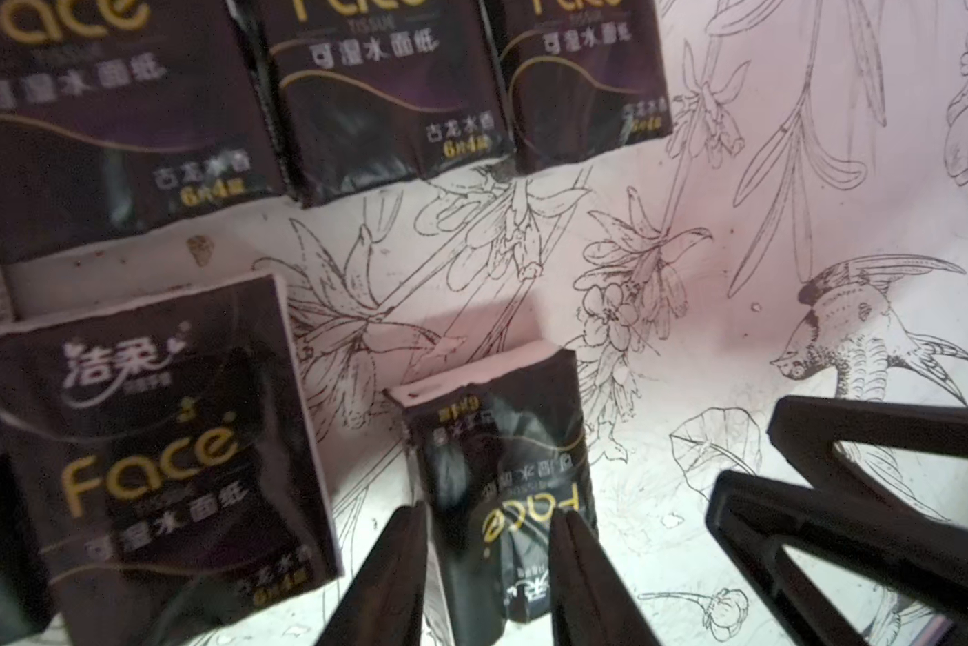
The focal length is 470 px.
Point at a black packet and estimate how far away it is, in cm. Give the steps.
Pixel: (147, 407)
Edges: (121, 305), (230, 622)
Apparent span = √((230 - 121)² + (622 - 305)²) = 335 px
Actual span ≈ 6.0 cm
Distance from the camera = focal length · actual span / apparent span = 470 · 6.0 / 335 = 8.4 cm
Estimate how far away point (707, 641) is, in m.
0.170
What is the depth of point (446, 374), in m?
0.115
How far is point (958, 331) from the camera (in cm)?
21.1
